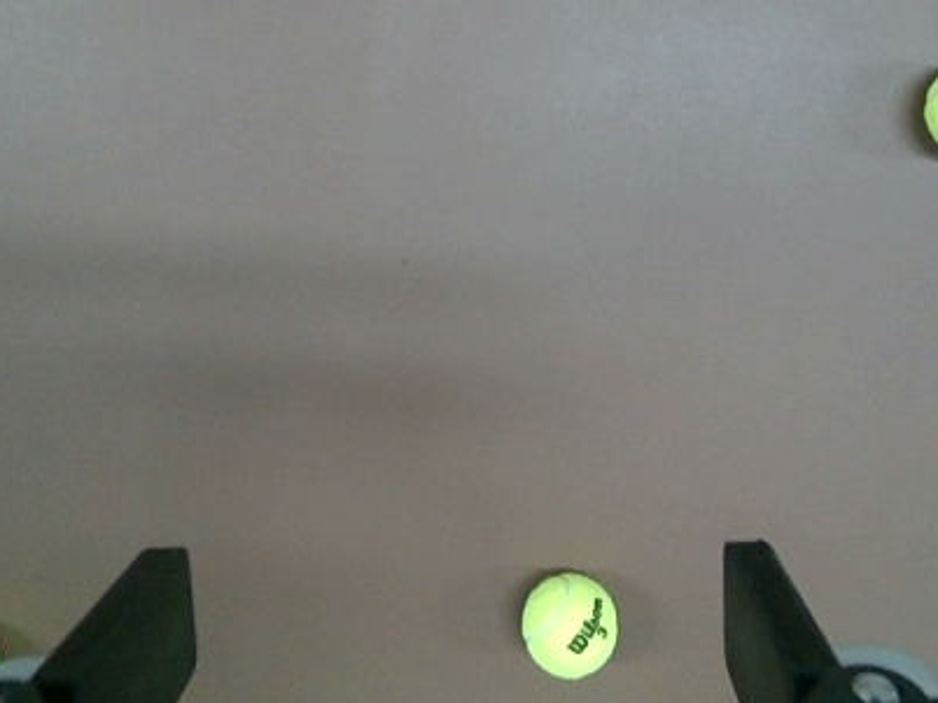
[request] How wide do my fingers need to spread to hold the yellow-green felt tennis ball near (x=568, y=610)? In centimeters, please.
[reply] 6.5cm
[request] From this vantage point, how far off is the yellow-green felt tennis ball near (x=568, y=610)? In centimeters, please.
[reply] 62.0cm
